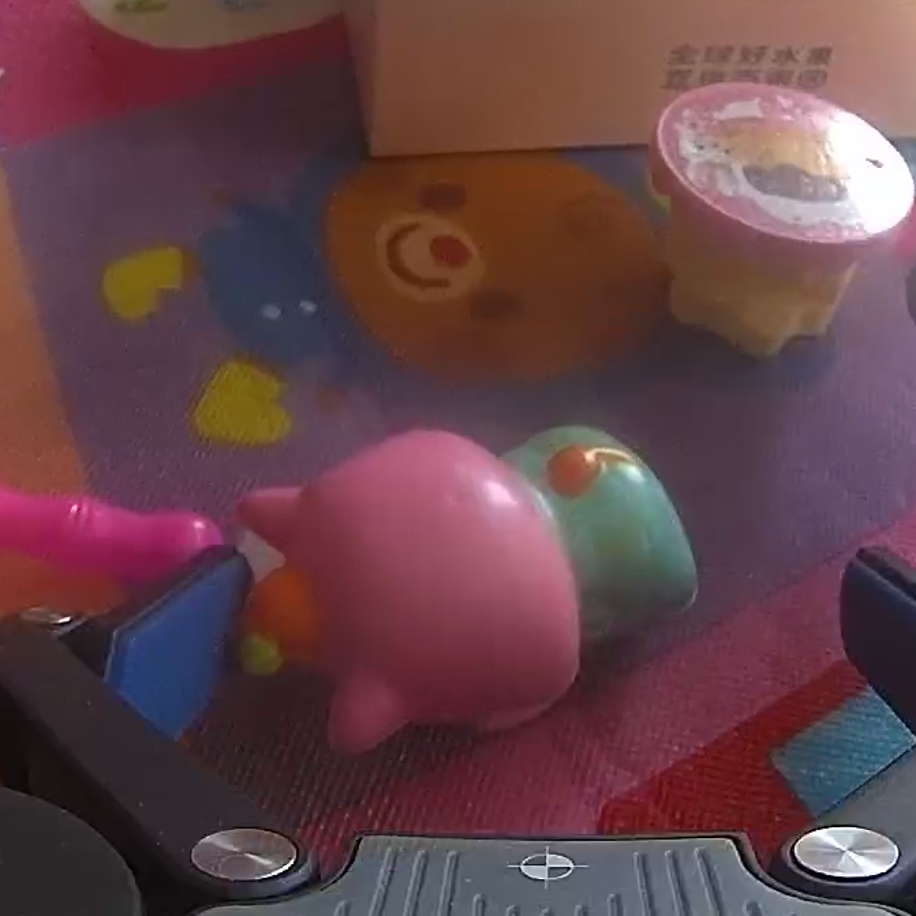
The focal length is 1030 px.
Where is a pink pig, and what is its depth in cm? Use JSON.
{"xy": [429, 589], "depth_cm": 13.5}
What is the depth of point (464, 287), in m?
0.230
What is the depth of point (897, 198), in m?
0.202
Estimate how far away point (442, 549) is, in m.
0.137
